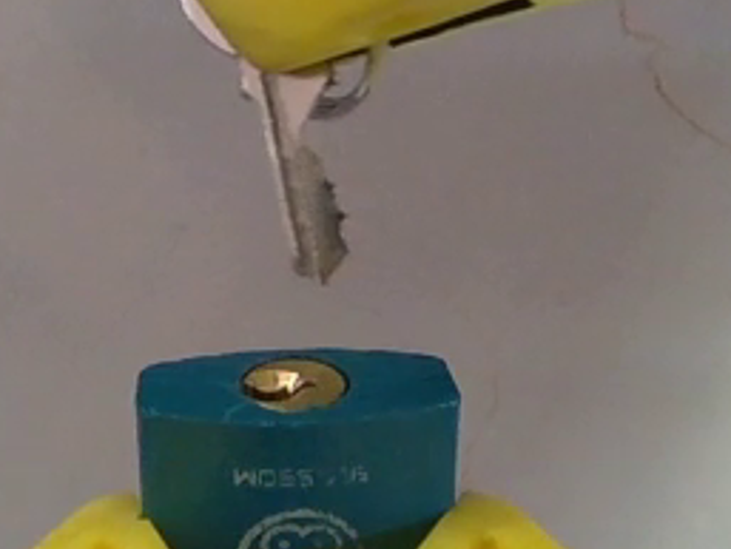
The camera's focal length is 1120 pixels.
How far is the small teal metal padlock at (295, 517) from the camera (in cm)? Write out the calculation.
Physical span ≈ 2.2 cm
Edge pixels: (149, 517), (436, 517)
Span in the image = 436 - 149 = 287 px
Distance = focal length × physical span / span in the image = 1120 × 2.2 / 287 = 8.6 cm
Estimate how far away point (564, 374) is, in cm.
26.5
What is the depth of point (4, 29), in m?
0.469
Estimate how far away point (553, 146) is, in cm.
30.8
